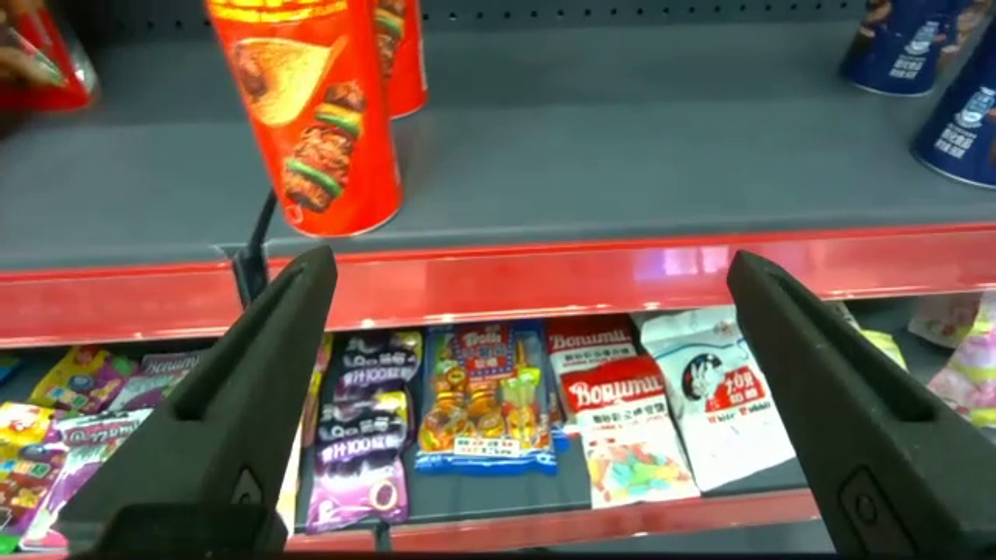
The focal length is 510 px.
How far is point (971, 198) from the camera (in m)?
0.291
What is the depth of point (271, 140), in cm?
22.9
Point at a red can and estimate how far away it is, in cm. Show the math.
Location: (312, 109)
Edge pixels: (251, 122), (386, 100)
Size in the image = sqrt((386 - 251)**2 + (122 - 100)**2) = 137 px
Actual size ~ 6.0 cm
Depth = focal length * actual size / size in the image = 510 * 6.0 / 137 = 22.3 cm
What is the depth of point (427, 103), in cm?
36.6
